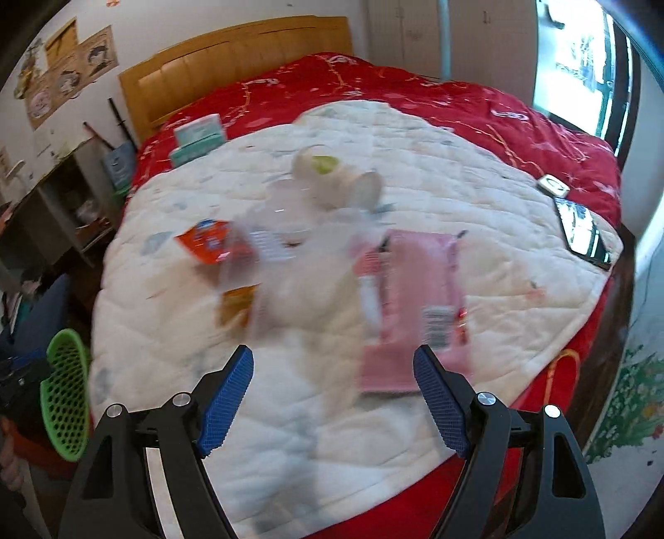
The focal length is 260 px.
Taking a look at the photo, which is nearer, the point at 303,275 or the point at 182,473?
the point at 182,473

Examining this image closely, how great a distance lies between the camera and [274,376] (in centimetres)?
16.1

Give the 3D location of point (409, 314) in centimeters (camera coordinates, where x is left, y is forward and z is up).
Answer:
(-5.1, 15.9, -2.0)

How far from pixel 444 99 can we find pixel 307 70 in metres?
0.95

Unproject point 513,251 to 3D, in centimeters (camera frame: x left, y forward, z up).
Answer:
(-17.3, 19.6, 2.9)

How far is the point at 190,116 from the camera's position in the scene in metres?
1.03

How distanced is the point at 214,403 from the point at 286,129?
0.62m

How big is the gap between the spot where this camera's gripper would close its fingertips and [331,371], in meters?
0.05

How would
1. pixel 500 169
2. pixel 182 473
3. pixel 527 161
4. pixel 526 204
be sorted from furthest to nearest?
pixel 527 161 → pixel 500 169 → pixel 526 204 → pixel 182 473

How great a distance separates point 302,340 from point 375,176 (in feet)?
0.56

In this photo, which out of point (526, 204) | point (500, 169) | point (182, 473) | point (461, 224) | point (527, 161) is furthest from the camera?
point (527, 161)

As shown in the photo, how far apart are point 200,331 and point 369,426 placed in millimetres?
149

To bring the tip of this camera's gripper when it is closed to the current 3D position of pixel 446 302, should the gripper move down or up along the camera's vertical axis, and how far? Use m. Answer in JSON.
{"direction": "up", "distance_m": 0.023}

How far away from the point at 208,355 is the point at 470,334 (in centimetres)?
19.7

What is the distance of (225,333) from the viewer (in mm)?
189

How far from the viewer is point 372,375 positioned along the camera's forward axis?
0.15m

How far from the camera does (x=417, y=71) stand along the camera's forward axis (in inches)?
55.57

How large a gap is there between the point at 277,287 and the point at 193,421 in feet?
0.52

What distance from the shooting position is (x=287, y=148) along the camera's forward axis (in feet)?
1.47

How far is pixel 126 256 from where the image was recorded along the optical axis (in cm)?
27.1

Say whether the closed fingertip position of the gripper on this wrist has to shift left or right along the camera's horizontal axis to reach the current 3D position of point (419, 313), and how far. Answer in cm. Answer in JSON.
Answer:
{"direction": "right", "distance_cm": 5.6}

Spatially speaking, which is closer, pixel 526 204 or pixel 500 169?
pixel 526 204

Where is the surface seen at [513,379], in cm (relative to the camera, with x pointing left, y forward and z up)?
(-12.2, 12.9, -6.5)

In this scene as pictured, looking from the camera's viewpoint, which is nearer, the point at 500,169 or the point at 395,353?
the point at 395,353

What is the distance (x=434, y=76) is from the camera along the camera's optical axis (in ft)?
4.45

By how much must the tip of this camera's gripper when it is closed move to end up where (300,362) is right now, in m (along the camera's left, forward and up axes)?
(0.022, 0.042, -0.020)

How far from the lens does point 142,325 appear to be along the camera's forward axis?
0.20 m
